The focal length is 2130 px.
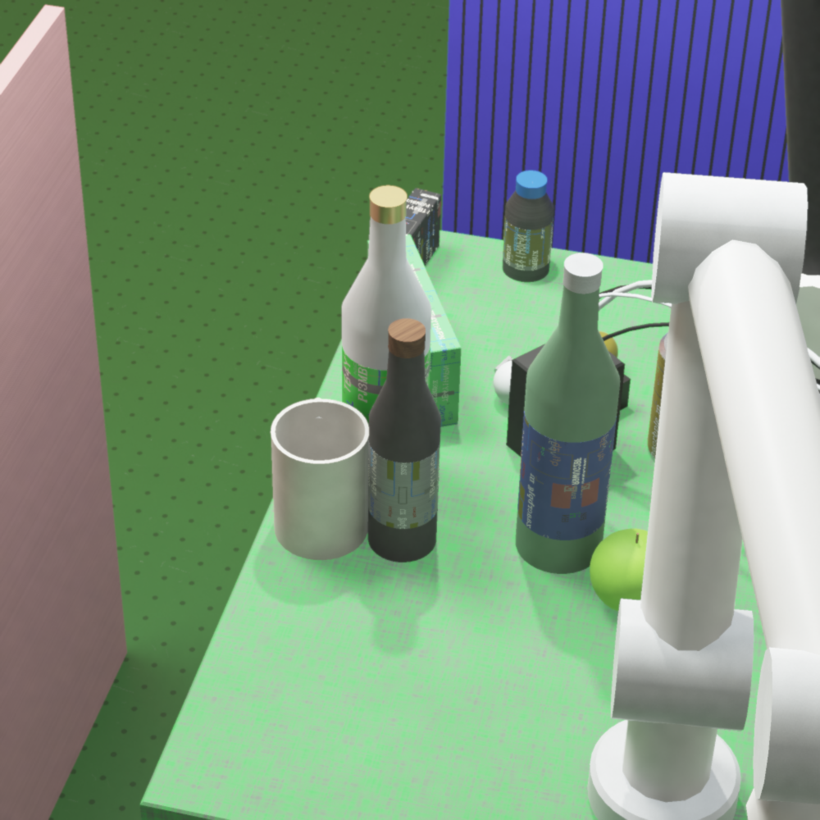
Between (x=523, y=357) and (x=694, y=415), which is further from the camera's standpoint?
(x=523, y=357)

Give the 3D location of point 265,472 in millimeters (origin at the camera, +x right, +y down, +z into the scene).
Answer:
(-207, 90, 3042)

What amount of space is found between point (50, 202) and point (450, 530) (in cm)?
62.6

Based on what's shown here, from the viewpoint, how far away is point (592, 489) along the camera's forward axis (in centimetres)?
177.0

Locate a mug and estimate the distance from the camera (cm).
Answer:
(320,489), 178.0 cm

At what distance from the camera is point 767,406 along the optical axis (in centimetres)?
131.6

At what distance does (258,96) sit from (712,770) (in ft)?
7.834

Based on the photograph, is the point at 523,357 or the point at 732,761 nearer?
the point at 732,761

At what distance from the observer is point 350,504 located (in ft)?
5.919

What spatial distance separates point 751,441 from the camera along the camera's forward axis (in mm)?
1309

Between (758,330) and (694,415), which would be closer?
(758,330)

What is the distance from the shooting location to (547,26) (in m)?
2.370

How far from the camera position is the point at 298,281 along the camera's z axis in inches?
133.33

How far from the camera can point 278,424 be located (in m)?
1.804

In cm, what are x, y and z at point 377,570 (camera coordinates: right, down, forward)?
(-2.8, 13.7, 182.5)

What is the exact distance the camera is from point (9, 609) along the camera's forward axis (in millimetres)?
2301

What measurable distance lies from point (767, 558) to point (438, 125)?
2551 millimetres

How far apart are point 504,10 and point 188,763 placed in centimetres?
104.8
